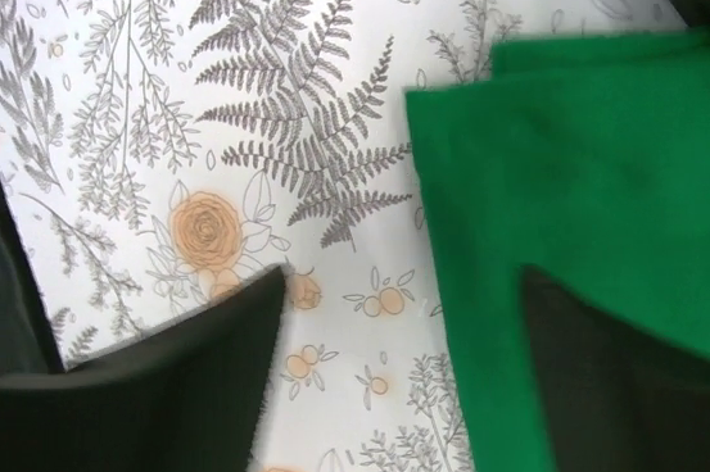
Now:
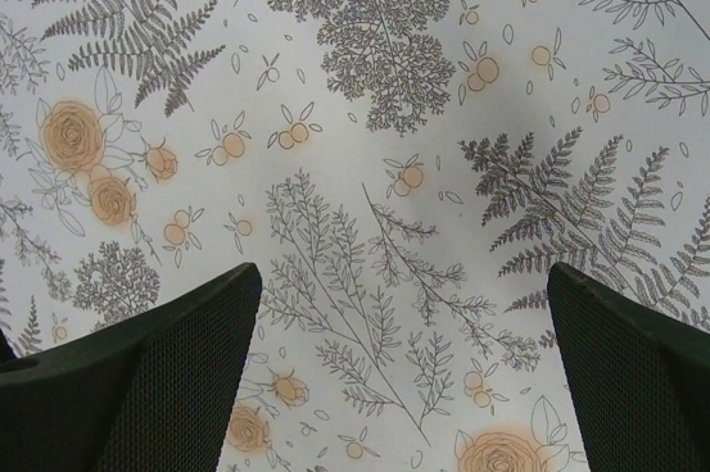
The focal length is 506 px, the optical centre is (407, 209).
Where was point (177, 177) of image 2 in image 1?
[317, 312]
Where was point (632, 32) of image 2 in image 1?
out of view
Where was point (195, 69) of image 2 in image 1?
[369, 209]
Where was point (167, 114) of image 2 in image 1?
[323, 245]
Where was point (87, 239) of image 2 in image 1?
hidden
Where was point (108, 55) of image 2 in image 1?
[271, 161]
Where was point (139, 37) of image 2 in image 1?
[312, 154]
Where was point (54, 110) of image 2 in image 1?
[192, 198]
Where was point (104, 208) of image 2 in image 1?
hidden
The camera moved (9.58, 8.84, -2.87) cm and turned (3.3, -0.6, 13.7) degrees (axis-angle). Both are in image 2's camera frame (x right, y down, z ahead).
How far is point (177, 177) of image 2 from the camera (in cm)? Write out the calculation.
Match in image 1: (317, 312)
Lens distortion: small
Corrected for the turn = (317, 312) rotated by (-3.3, 0.6, -13.7) degrees = (352, 360)
Shift in y = 360 - 177 = 183 px
Pixels from centre = 360 - 209 = 151 px
Depth = (focal length * move down - pixels from centre * move ahead) / shift = (506 * 8.84 - 151 * (-2.87)) / 183 = (4473.04 - (-433.37)) / 183 = 4906.41 / 183 = 26.8 cm
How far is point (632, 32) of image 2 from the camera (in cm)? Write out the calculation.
Match in image 1: out of view, so can't triangulate
Estimated depth ~ 21.5 cm
